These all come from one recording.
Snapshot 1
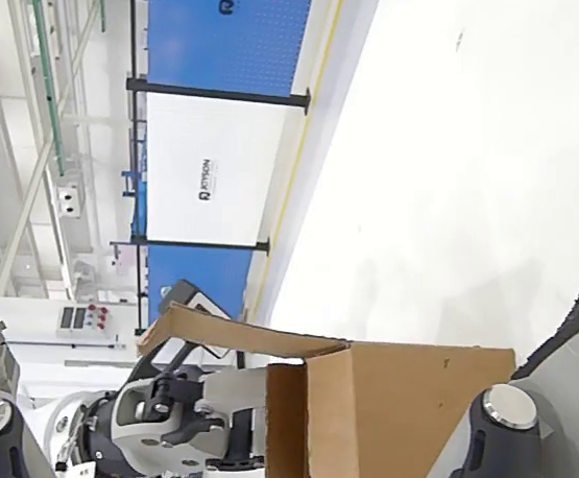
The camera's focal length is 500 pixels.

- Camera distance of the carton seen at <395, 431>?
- Approximately 20.4 cm
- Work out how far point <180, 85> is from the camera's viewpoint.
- Approximately 273.2 cm
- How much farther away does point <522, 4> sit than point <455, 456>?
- Approximately 17.2 cm
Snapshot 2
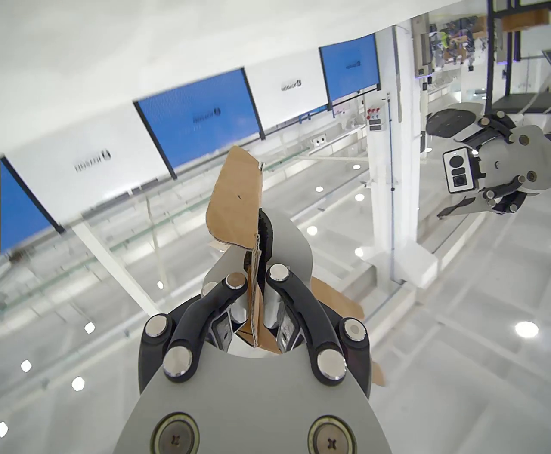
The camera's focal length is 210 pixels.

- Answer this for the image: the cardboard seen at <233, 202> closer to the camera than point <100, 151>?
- Yep
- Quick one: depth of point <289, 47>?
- Approximately 35.2 cm
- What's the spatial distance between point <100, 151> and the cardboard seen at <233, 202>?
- Approximately 267.8 cm
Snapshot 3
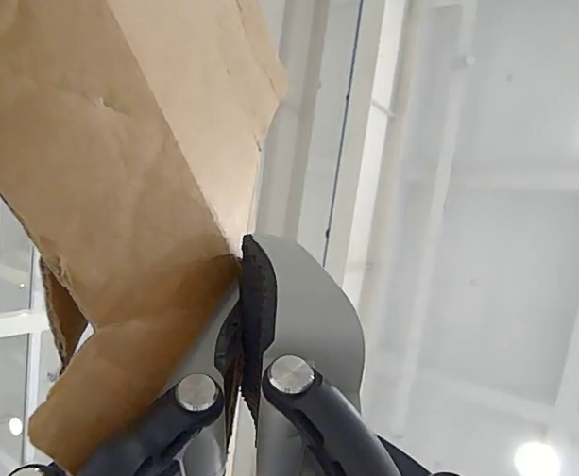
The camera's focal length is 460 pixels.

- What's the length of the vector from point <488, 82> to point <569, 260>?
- Approximately 122.1 cm
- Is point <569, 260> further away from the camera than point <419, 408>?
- Nope
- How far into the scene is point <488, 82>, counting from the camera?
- Approximately 294.6 cm
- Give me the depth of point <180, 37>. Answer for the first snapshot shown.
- Approximately 258.4 cm
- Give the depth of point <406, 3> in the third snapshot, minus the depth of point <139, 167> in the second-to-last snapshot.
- 75.0 cm
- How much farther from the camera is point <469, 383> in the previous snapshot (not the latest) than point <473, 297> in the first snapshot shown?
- 179.9 cm
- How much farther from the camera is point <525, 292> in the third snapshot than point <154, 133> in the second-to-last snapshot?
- 86.3 cm
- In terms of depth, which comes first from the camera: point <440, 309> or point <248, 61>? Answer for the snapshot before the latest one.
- Point <248, 61>
